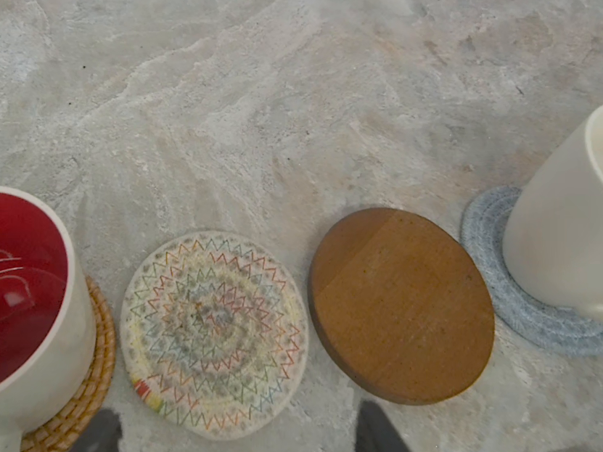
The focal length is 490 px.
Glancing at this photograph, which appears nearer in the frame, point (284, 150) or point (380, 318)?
point (380, 318)

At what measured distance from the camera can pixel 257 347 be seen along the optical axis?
10.92 inches

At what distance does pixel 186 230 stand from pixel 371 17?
0.857 feet

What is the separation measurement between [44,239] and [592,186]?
0.848 feet

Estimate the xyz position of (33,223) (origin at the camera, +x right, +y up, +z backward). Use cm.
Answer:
(-12.4, 0.1, -21.1)

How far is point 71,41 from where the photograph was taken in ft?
1.143

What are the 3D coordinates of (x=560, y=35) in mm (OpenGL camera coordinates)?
(239, 170, -480)

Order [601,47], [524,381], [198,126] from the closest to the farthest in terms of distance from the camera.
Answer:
[524,381] < [198,126] < [601,47]

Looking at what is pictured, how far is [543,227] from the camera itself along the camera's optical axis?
0.291m

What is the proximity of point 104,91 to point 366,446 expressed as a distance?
318 mm

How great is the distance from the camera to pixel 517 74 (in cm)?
44.0

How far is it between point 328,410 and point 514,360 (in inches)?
4.63

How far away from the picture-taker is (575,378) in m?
0.324

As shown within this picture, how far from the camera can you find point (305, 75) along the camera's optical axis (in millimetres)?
387

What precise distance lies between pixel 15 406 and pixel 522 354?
275 mm

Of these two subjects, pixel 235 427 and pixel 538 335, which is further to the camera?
pixel 538 335

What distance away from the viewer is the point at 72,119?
31.9 centimetres

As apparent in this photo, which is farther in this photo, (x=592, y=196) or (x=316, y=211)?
(x=316, y=211)

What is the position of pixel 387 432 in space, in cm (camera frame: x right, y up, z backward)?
(1.4, -3.2, -9.2)

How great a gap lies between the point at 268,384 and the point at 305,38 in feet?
0.866

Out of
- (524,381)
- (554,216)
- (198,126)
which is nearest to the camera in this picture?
(554,216)

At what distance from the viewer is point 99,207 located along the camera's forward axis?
0.971 ft

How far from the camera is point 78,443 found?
0.083 m
